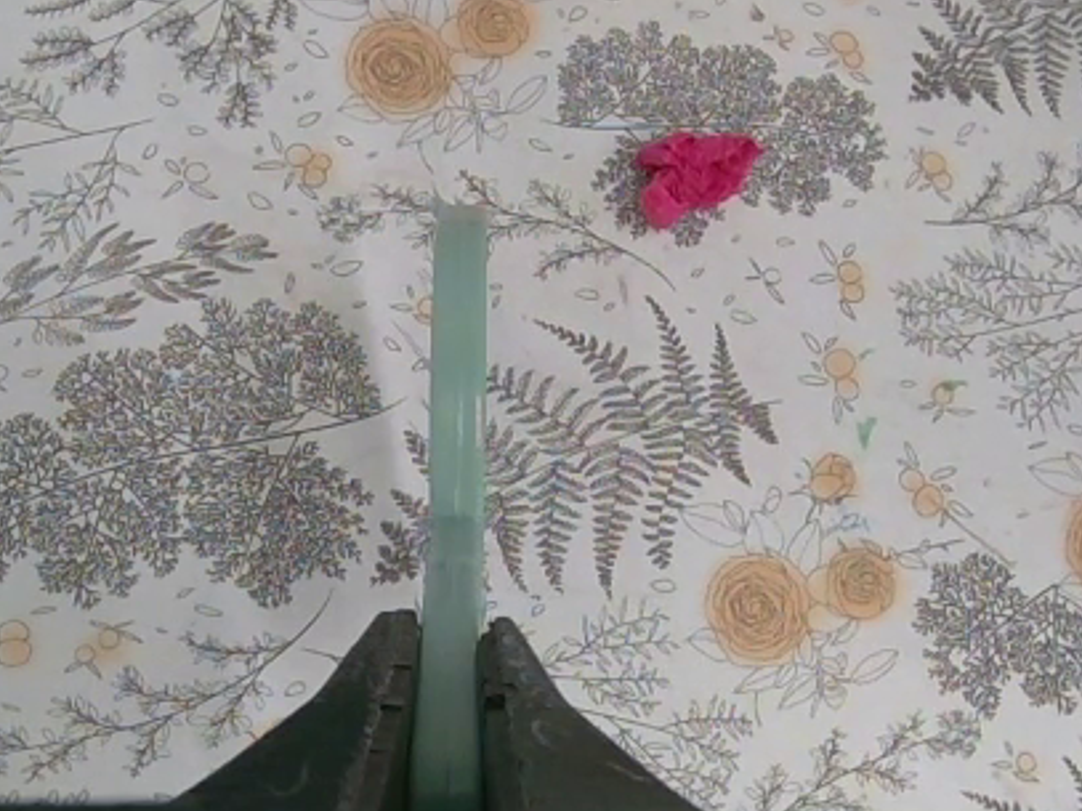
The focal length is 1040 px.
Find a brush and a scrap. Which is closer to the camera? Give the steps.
Brush: pixel (458, 416), depth ~ 17.1 cm
Scrap: pixel (697, 171), depth ~ 37.4 cm
Compare the depths: 17.1 < 37.4
Closer to the camera: brush
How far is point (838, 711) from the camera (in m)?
0.370
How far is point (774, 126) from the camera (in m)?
0.399
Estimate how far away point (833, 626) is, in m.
0.374
